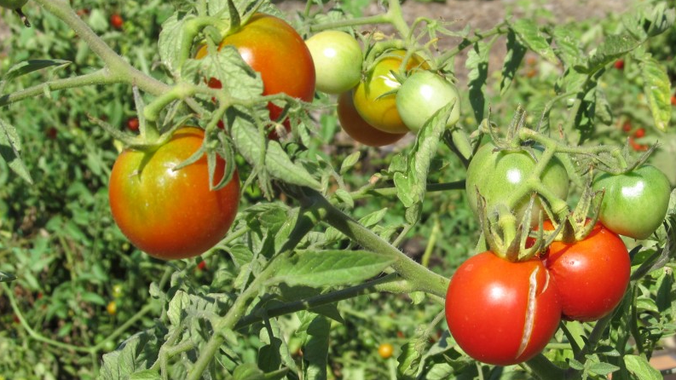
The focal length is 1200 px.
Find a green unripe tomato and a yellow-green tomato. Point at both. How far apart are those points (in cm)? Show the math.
Green unripe tomato: at (511, 180), depth ~ 37.8 cm
Yellow-green tomato: at (384, 93), depth ~ 43.8 cm
Gap across the image ~ 5.3 cm
Depth gap = 43.8 - 37.8 = 6.0 cm
Distance = sqrt(gap across the image**2 + depth gap**2) = sqrt(5.3**2 + 6.0**2) = 8.0 cm
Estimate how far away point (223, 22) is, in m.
0.36
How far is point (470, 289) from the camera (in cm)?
36.2
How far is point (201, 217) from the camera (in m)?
0.36
